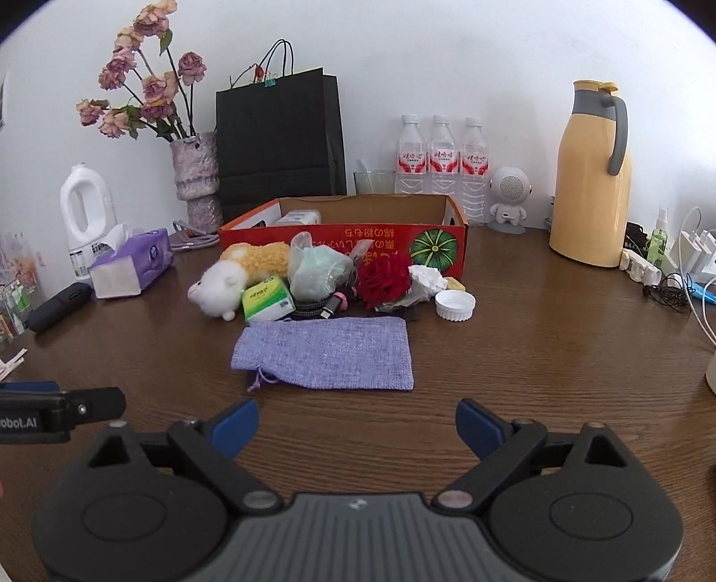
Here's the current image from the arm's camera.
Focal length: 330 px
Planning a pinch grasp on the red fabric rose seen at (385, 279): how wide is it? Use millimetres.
55 mm
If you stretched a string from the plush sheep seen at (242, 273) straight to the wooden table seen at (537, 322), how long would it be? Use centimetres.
32.6 cm
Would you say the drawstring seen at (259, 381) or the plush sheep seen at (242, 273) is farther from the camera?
The plush sheep
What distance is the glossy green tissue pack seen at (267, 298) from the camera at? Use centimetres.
32.5 cm
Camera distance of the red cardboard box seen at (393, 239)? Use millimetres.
385 mm
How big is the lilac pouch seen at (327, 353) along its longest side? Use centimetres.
14.2 cm
